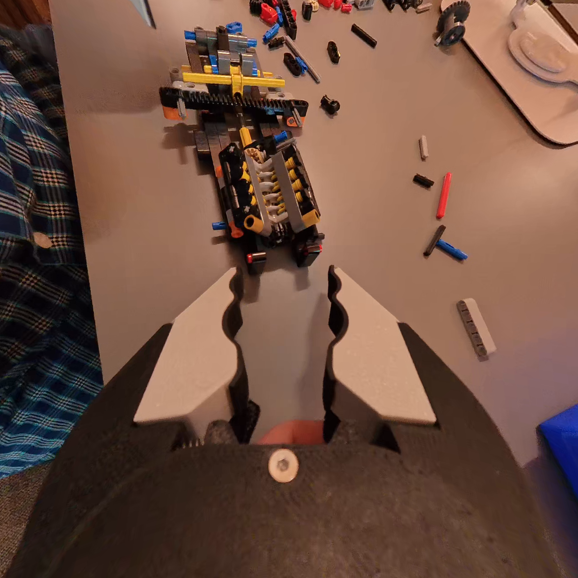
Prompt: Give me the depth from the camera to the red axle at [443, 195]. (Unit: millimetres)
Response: 205 millimetres

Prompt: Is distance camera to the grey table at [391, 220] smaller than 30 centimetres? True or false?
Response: true

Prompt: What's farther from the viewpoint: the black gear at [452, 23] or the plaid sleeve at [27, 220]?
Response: the black gear

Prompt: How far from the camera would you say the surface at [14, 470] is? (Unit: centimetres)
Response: 22.0 centimetres

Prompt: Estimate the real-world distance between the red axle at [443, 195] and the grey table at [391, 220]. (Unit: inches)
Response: 2.1 inches

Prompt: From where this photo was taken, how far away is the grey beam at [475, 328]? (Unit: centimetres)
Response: 17.0 centimetres

